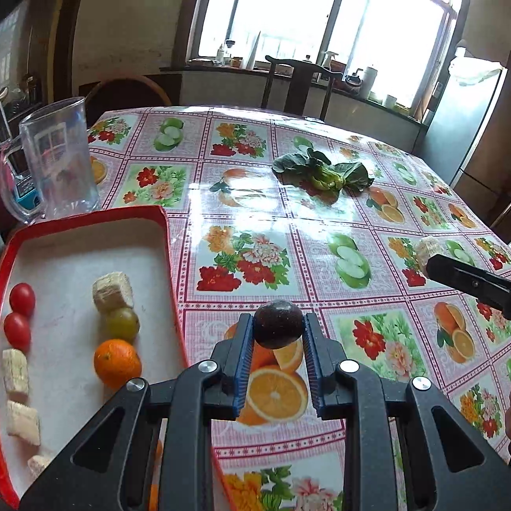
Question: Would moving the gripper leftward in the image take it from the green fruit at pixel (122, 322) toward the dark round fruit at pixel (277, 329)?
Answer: No

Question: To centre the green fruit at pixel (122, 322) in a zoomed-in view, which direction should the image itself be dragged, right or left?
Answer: Right

